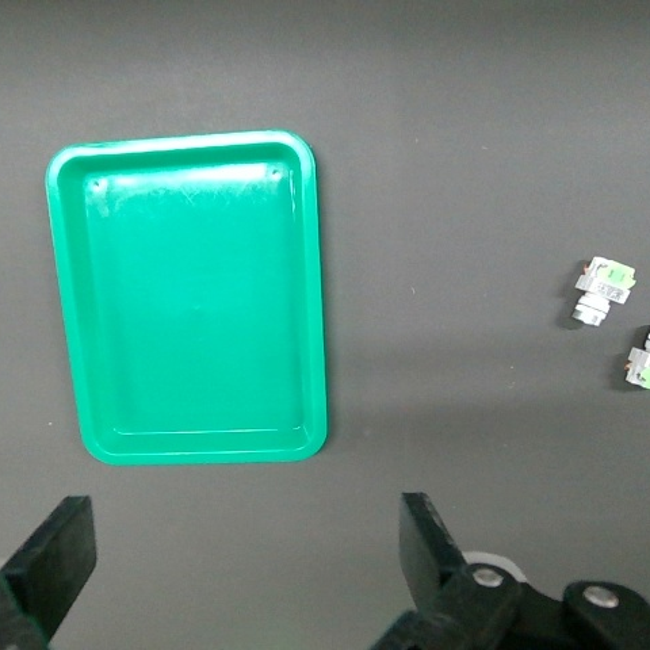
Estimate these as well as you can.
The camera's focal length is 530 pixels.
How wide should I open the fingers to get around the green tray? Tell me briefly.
I'd say 10.4 inches.

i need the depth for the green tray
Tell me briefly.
Somewhere near 21.3 inches.

